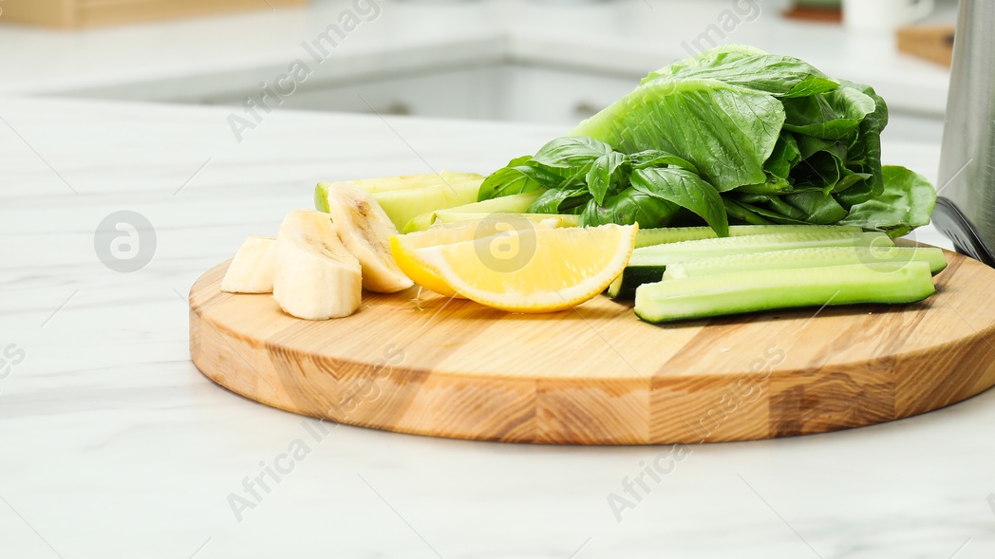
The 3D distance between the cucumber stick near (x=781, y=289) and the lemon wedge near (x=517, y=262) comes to 96 mm.
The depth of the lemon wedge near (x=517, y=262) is 912 mm.
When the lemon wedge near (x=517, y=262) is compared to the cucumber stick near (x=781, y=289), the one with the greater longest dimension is the cucumber stick.
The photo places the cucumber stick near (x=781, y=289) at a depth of 909 mm.
